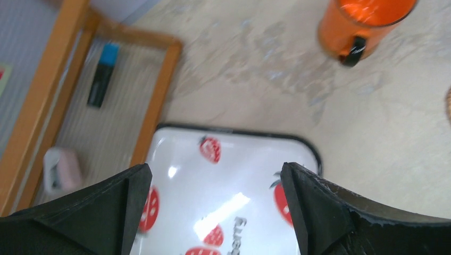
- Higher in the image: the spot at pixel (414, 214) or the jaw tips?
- the jaw tips
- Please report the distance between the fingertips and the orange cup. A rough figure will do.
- about 23cm
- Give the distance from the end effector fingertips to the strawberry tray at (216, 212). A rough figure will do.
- about 20cm
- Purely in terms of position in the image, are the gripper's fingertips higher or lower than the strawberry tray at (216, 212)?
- higher
